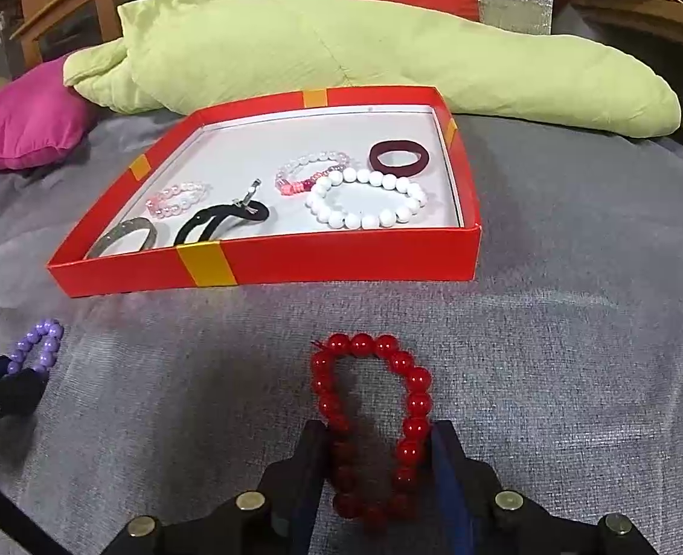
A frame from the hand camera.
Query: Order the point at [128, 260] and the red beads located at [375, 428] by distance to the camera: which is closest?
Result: The red beads located at [375, 428].
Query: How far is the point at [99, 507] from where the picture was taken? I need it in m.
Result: 0.106 metres.
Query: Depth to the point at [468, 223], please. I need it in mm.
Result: 172 millimetres.
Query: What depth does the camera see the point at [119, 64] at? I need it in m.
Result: 0.406 metres.
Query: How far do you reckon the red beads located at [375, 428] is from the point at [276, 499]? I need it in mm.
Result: 58 millimetres.
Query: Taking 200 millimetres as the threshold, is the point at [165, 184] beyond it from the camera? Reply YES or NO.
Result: YES.
